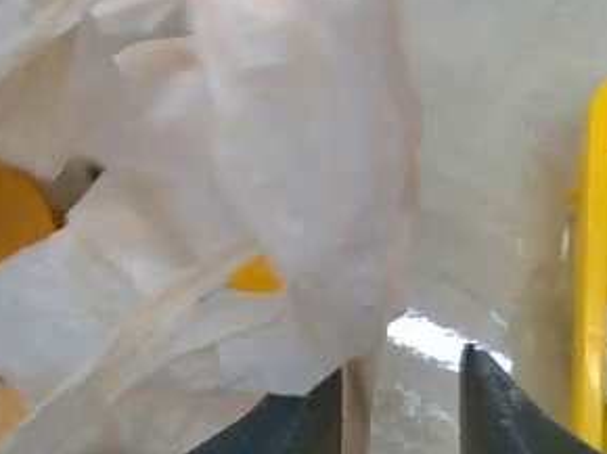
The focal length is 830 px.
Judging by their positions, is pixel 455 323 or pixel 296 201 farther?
pixel 455 323

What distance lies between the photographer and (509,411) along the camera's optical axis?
0.106m

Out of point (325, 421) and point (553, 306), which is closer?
point (325, 421)

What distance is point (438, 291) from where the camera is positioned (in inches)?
16.20

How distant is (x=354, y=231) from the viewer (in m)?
0.121

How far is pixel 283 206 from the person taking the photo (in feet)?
0.384

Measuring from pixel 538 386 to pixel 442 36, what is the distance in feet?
0.631

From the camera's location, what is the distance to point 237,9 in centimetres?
10.6

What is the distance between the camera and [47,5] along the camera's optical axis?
0.493 feet

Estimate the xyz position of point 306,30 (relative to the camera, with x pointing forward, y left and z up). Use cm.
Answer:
(10.8, -0.1, 2.5)

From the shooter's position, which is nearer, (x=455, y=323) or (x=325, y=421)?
(x=325, y=421)

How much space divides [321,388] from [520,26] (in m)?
0.368

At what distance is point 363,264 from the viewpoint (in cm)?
12.4

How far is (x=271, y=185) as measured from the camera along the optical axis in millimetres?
116

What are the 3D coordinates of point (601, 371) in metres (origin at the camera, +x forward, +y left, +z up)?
(0.345, -0.130, -0.063)

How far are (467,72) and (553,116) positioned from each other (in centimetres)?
5.2

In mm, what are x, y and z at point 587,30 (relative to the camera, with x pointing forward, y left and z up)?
(445, -157, 109)

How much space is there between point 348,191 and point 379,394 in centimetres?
29.7

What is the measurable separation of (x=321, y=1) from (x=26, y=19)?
6.8 cm

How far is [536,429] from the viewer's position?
0.098m
